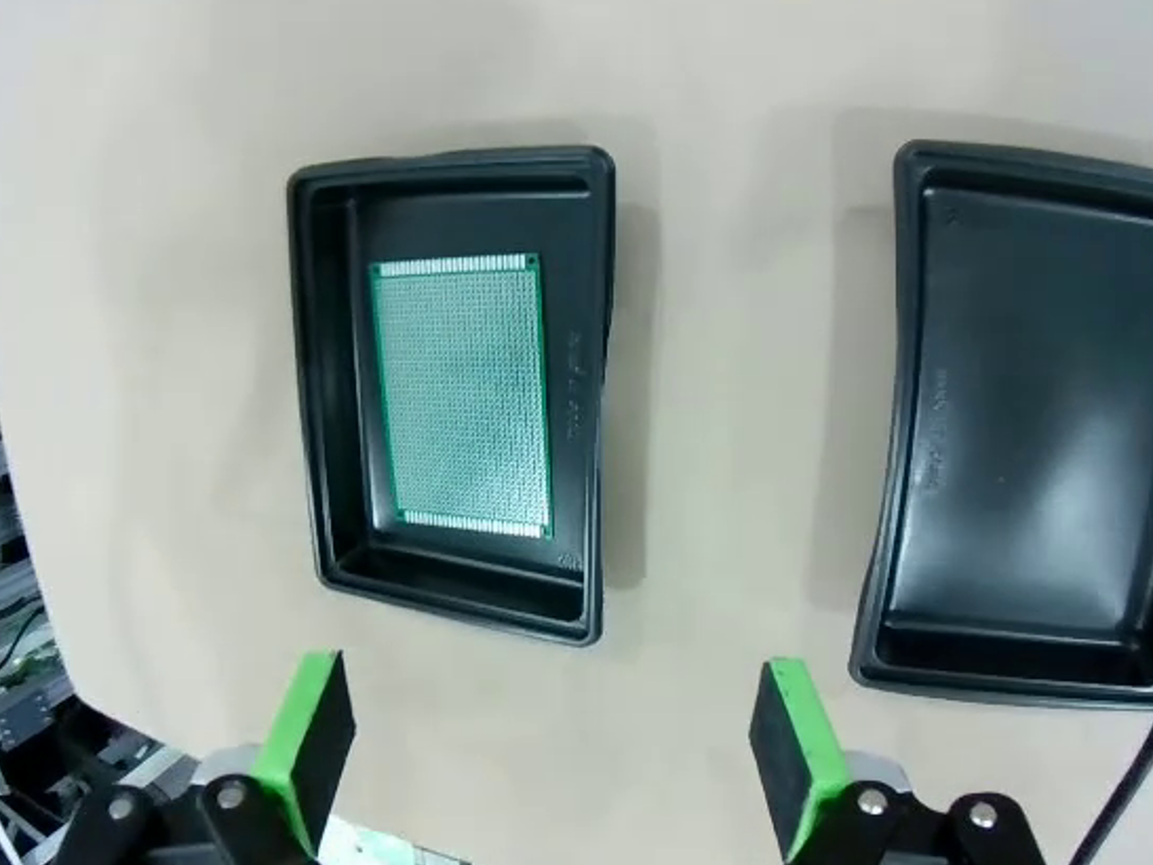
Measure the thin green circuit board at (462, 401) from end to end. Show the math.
True size ≈ 12.0 cm
Endpoints: (454, 258), (471, 530)
Size in pixels = √((471 − 454)² + (530 − 258)²) = 273 px
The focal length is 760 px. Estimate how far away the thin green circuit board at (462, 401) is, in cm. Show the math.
Distance = focal length × true size / size in pixels = 760 × 12.0 / 273 = 33.4 cm
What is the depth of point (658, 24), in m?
0.244
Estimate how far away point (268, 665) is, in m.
0.427
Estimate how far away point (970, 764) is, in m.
0.276
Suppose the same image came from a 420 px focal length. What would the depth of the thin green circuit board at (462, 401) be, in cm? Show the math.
Distance = focal length × true size / size in pixels = 420 × 12.0 / 273 = 18.5 cm
